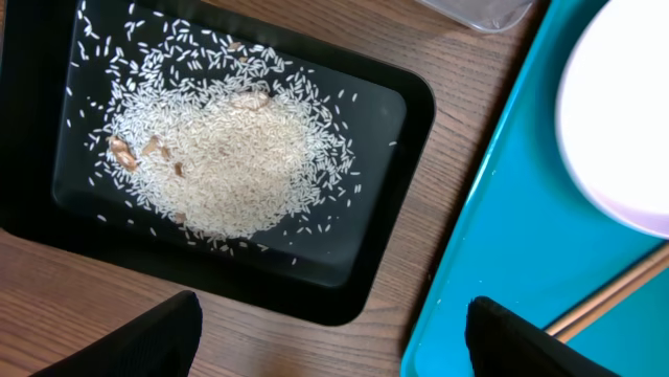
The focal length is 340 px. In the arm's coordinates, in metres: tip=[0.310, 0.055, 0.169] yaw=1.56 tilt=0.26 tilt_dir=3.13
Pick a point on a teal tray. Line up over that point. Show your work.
Teal tray: at (537, 249)
Where the gripper would land: (334, 190)
Gap right in the picture ≈ 0.166 m
Gap up in the picture ≈ -0.047 m
Picture right, in the arm's axes = (cos(yaw), sin(yaw)) = (cos(1.56), sin(1.56)) = (0.011, 1.000)
Picture up, in the arm's axes = (-sin(yaw), cos(yaw)) = (-1.000, 0.011)
Move = gap right × picture right + gap up × picture up = 0.166 × (0.011, 1.000) + (-0.047) × (-1.000, 0.011) = (0.049, 0.165) m
New position = tip + move = (0.310, 0.055) + (0.049, 0.165) = (0.359, 0.220) m
Distance to move = √(0.049² + 0.165²) = 0.172 m
Lined up to begin with (within 0.02 m)? 0.172 ≥ 0.02, so no
